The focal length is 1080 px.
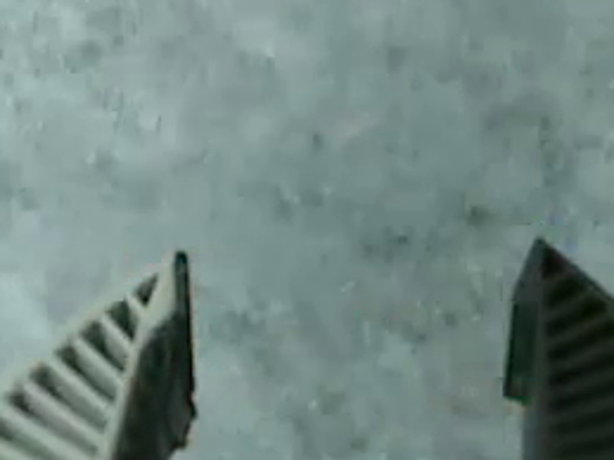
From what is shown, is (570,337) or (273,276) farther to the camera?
(273,276)

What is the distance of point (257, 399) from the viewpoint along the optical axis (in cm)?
18.4

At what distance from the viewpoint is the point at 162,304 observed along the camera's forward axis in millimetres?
121

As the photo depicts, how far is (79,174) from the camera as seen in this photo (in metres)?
0.181

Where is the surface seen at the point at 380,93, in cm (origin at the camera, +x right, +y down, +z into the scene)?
(1.3, -2.4, 19.2)

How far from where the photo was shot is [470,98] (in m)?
0.195

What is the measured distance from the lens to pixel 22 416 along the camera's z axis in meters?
0.103

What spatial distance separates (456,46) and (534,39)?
0.015 metres

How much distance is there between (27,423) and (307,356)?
3.49 inches

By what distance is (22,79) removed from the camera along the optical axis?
0.592 feet

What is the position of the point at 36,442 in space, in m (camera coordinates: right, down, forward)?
(-0.024, 0.019, 0.099)

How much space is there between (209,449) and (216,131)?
0.175ft

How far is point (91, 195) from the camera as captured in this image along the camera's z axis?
181 millimetres

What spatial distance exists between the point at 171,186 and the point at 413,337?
4.9 centimetres

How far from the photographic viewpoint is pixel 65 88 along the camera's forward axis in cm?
18.2

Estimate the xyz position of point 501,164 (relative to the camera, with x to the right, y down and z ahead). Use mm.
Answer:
(35, -12, 195)

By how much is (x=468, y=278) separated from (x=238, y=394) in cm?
4.5

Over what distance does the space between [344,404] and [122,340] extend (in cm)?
7.9

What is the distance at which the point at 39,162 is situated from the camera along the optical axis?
0.589ft

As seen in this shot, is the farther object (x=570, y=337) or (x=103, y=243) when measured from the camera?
(x=103, y=243)

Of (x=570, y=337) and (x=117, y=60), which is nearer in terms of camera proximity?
(x=570, y=337)
